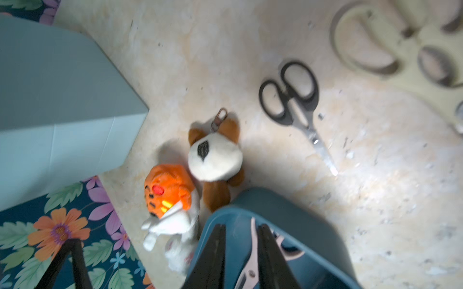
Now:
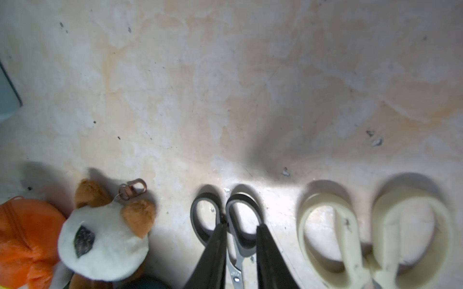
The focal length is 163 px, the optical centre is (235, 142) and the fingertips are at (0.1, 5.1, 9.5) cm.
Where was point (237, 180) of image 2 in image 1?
[281, 59]
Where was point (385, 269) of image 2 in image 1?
[425, 23]
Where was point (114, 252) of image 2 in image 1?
[222, 149]
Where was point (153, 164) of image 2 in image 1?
[225, 90]
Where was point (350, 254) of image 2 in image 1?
[387, 36]
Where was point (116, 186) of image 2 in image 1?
[208, 125]
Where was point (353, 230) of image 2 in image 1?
[377, 16]
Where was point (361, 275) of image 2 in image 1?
[408, 47]
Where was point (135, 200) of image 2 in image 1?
[223, 123]
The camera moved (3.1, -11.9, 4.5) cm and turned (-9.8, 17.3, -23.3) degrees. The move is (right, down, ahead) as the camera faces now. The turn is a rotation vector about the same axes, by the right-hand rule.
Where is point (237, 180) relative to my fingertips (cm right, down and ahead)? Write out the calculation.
Match in image 1: (281, 59)
Lens distortion: small, but non-square pixels can throw off triangulation
Depth ≈ 12.1 cm
Right of the camera ≈ 0.1 cm
Down from the camera ≈ 2.6 cm
From the fingertips = (right, down, depth) - fingertips = (0.1, 2.6, 12.1) - (0.1, 5.1, 9.5) = (0.0, -2.5, 2.6) cm
Between the fingers? no
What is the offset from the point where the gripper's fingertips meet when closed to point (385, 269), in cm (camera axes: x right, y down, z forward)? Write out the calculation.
Match in image 1: (425, 23)
Lens distortion: small, but non-square pixels can throw off triangulation
Depth ≈ 10.2 cm
Right of the camera ≈ 9.5 cm
Down from the camera ≈ 7.5 cm
From the fingertips = (right, down, depth) - fingertips = (9.5, 7.5, 10.2) - (0.1, 5.1, 9.5) = (9.4, 2.4, 0.7) cm
Between the fingers? no
